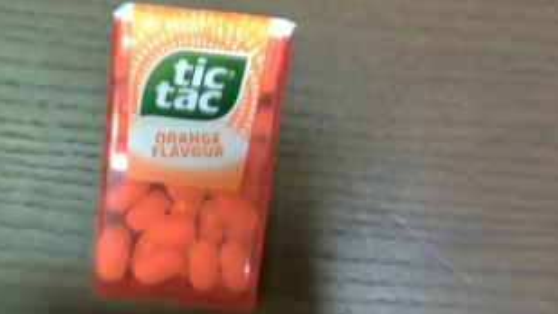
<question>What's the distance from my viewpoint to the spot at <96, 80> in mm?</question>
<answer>That's 131 mm.</answer>
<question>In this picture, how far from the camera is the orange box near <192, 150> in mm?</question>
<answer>Close to 124 mm.</answer>
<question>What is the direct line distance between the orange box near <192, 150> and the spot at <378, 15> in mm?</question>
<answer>Just about 54 mm.</answer>
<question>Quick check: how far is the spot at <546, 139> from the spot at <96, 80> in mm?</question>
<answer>That's roughly 105 mm.</answer>
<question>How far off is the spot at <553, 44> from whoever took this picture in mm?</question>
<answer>Depth: 150 mm.</answer>
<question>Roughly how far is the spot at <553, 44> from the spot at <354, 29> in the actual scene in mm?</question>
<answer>That's roughly 45 mm.</answer>
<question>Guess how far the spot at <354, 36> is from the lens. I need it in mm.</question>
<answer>That's 142 mm.</answer>
